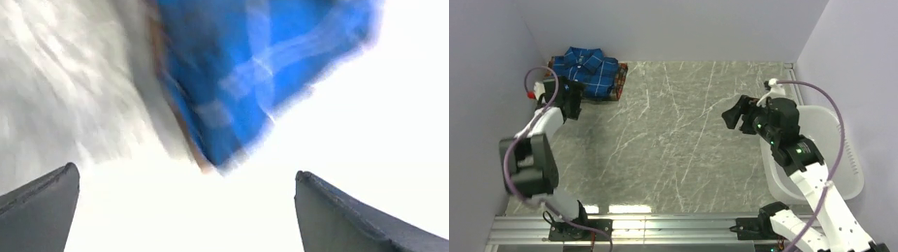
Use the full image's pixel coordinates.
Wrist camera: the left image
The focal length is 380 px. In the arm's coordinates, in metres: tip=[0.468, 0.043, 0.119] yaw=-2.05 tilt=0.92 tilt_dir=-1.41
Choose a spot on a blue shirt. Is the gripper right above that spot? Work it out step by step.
Blue shirt: at (279, 22)
Spot straight below the gripper: (60, 115)
Gap right in the image ≈ 0.120 m
Gap up in the image ≈ 0.047 m
Image right, in the arm's axes = (cos(yaw), sin(yaw)) = (cos(-2.05), sin(-2.05)) = (-0.461, -0.887)
Image up, in the arm's axes = (-sin(yaw), cos(yaw)) = (0.887, -0.461)
Move = gap right · image right + gap up · image up = 0.120 · (-0.461, -0.887) + 0.047 · (0.887, -0.461) = (-0.014, -0.128) m
Target = tip + move = (0.468, 0.043) + (-0.014, -0.128) = (0.454, -0.085) m
Length of the move = √((-0.014)² + (-0.128)²) = 0.129 m
Lined up (within 0.02 m)? 0.129 ≥ 0.02, so no
